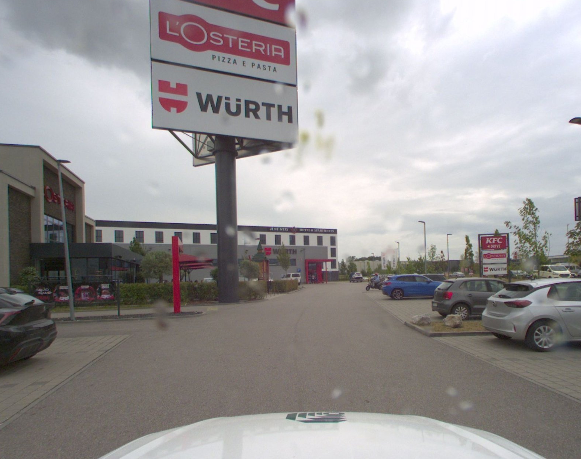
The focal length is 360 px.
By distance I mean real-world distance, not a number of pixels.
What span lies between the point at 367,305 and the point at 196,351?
12.0m

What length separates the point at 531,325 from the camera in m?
6.68

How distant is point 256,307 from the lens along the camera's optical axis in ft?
58.0

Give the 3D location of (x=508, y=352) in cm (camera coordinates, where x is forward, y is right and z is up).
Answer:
(649, 426, -235)

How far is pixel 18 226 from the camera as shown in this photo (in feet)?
69.6

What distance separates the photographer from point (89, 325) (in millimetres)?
12660

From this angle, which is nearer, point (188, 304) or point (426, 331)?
point (426, 331)

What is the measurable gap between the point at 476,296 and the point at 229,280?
13693mm

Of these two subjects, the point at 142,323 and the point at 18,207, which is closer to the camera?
the point at 142,323

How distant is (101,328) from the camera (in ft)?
38.3

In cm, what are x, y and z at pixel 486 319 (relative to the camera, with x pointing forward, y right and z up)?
(778, 450, -203)

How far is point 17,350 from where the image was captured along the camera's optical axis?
598cm

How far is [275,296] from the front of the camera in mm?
26245

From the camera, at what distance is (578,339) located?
21.4ft

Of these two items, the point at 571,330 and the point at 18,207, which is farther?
the point at 18,207

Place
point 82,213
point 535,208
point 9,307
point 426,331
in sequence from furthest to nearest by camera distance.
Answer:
point 82,213, point 535,208, point 426,331, point 9,307

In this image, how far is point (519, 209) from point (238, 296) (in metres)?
17.2

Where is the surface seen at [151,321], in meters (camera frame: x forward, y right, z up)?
(13.05, -5.03, -3.37)

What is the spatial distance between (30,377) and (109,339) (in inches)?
145

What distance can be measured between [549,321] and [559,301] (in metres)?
0.46

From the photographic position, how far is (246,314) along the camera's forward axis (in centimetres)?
1478

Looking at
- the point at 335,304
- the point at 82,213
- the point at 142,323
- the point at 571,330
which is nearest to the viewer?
the point at 571,330

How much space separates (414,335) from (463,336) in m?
1.17
